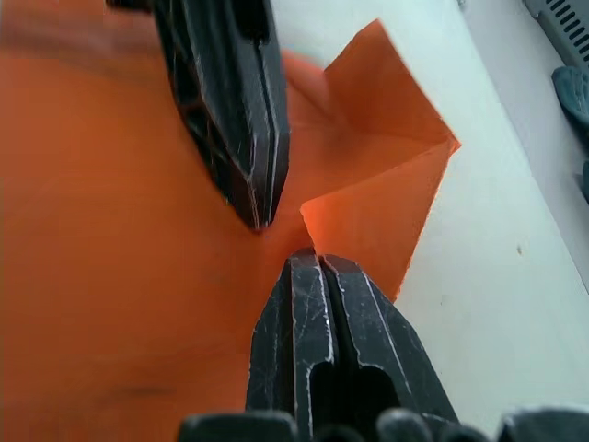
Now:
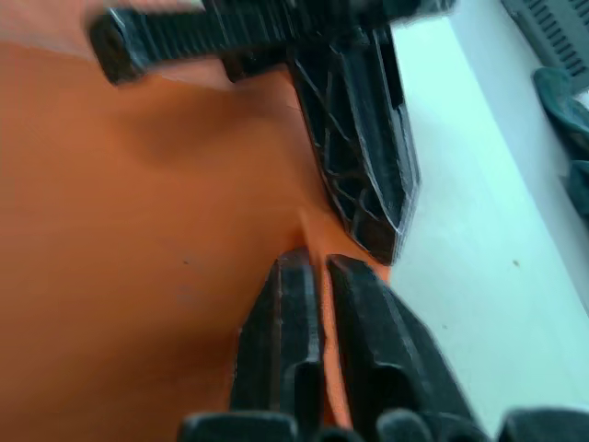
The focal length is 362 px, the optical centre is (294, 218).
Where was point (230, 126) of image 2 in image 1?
hidden
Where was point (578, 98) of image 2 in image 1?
out of view
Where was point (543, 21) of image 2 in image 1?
[565, 21]
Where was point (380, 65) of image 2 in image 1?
moved
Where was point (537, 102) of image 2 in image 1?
[555, 101]
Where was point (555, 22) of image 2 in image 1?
[578, 22]
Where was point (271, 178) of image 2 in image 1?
hidden
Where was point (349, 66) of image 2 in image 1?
moved
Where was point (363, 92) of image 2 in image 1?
moved
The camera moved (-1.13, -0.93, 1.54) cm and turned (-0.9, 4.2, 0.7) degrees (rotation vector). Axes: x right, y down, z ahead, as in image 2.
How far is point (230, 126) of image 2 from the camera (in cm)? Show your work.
In image 1: hidden, so can't triangulate
Depth by eye: about 12.4 cm
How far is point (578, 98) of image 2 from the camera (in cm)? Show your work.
In image 1: out of view, so can't triangulate
Depth by eye: about 43.3 cm
